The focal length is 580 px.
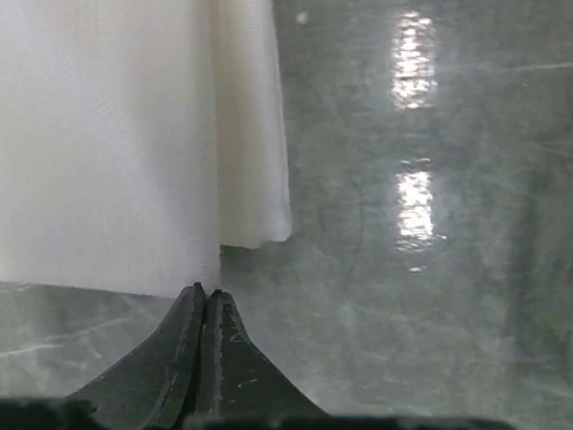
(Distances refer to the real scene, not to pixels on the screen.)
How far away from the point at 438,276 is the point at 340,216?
35 mm

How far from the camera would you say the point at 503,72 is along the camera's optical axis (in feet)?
0.51

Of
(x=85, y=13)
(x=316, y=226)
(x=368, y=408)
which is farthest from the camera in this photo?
(x=368, y=408)

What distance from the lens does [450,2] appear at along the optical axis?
148 millimetres

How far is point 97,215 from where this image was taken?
0.16m

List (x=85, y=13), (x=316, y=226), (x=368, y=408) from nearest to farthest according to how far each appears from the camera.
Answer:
(x=85, y=13)
(x=316, y=226)
(x=368, y=408)

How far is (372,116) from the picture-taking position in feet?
0.52

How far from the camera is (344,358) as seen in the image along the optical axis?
182mm

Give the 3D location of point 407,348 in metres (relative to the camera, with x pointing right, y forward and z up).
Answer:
(0.037, 0.181, -0.042)

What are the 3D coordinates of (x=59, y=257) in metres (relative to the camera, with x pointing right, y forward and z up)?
(-0.068, 0.167, -0.013)

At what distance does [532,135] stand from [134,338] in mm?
130

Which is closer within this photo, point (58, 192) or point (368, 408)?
point (58, 192)

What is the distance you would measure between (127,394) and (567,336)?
0.15 metres

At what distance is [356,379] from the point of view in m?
0.18

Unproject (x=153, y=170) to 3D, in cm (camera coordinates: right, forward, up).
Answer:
(-3.7, 15.9, 1.2)

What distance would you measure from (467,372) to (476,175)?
64mm

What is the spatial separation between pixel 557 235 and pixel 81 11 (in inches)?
5.67

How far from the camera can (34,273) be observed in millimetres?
169

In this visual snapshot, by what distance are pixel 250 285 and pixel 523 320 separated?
0.273ft

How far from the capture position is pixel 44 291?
171 mm

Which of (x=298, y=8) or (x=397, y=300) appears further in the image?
(x=397, y=300)

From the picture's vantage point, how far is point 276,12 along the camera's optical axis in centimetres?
14.8

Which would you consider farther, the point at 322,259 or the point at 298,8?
the point at 322,259
